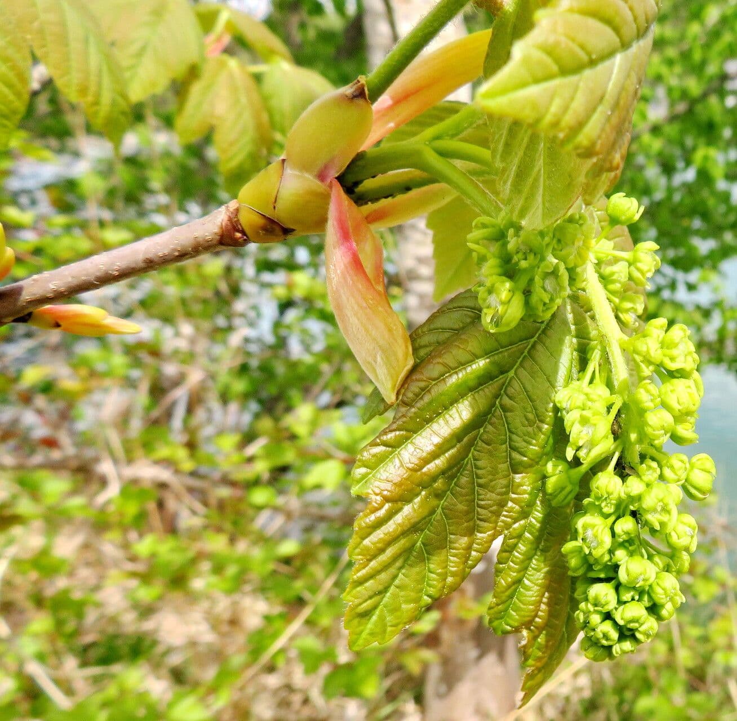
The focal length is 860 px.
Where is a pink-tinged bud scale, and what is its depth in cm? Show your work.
Position in the image: (365, 297)
Endpoints: (332, 182), (394, 399)
Size in the image = √((394 − 332)² + (399 − 182)²) = 226 px
Physical size ≈ 3.3 cm
Distance = focal length × physical size ÷ size in the image = 860 × 3.3 ÷ 226 = 12.6 cm
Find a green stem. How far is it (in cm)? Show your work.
Position in the image: (608, 330)
Endpoints: (589, 262), (626, 396)
Size in the image = √((626 − 589)² + (396 − 262)²) = 139 px
Physical size ≈ 1.9 cm
Distance = focal length × physical size ÷ size in the image = 860 × 1.9 ÷ 139 = 11.8 cm
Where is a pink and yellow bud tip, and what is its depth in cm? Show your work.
Position in the image: (81, 321)
Endpoints: (31, 315), (140, 327)
Size in the image = √((140 − 31)² + (327 − 315)²) = 110 px
Physical size ≈ 1.7 cm
Distance = focal length × physical size ÷ size in the image = 860 × 1.7 ÷ 110 = 13.3 cm
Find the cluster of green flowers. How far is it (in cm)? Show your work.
Position in the image: (630, 474)
Endpoints: (619, 654), (634, 201)
Size in the image = √((634 − 619)² + (654 − 201)²) = 453 px
Physical size ≈ 6.2 cm
Distance = focal length × physical size ÷ size in the image = 860 × 6.2 ÷ 453 = 11.8 cm
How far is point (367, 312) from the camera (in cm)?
12.4
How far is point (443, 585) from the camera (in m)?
0.128
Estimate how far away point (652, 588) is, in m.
0.116
